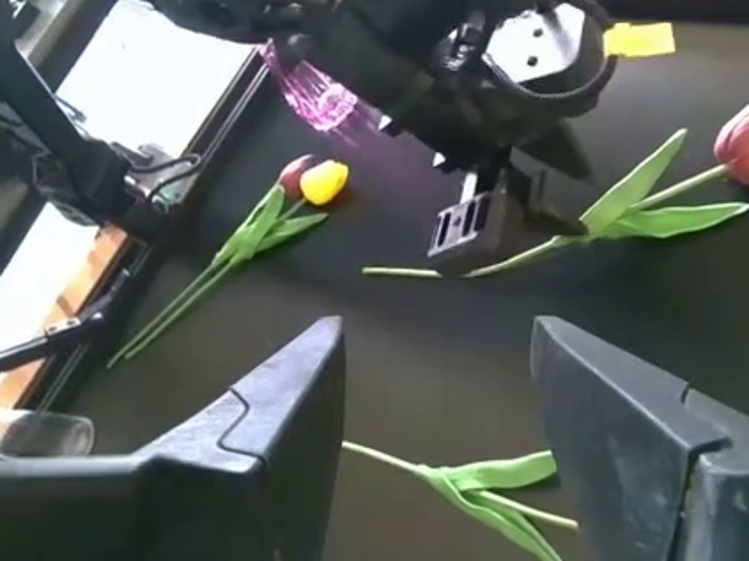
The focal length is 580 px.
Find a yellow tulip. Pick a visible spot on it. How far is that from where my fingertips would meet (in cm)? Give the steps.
Where the fingertips would meet: at (452, 341), depth: about 10.9 cm
Yellow tulip: at (324, 179), depth: about 55.1 cm
Forward = object depth - fingertip depth = 55.1 - 10.9 = 44.2 cm
Right of the fingertips: about -7.9 cm
Down from the fingertips: about -8.0 cm
Distance = sqrt(forward^2 + right^2 + down^2) = sqrt(44.2^2 + (-7.9)^2 + (-8.0)^2) = 45.6 cm
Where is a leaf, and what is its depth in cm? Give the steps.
Location: (631, 188)
Opposite edges: (586, 227), (680, 146)
Size in pixels = sqrt((680 - 586)^2 + (227 - 146)^2) = 124 px
True size: about 7.7 cm
Depth = focal length * true size / size in pixels = 580 * 7.7 / 124 = 36.0 cm
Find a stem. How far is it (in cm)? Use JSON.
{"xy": [714, 172], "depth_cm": 37.0}
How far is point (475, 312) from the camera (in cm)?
42.6
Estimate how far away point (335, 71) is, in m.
0.292
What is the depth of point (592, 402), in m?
0.081
